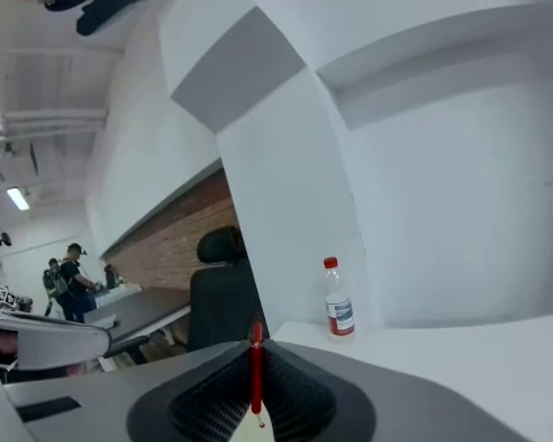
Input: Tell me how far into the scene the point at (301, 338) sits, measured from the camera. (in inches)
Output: 19.5
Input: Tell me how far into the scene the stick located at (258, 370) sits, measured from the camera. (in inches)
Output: 3.4
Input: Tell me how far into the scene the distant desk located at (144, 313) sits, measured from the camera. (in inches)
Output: 39.0
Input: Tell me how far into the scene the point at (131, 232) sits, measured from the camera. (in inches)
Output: 69.7
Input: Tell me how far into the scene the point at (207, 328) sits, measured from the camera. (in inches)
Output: 32.1
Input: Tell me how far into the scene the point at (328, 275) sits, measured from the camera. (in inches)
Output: 16.9
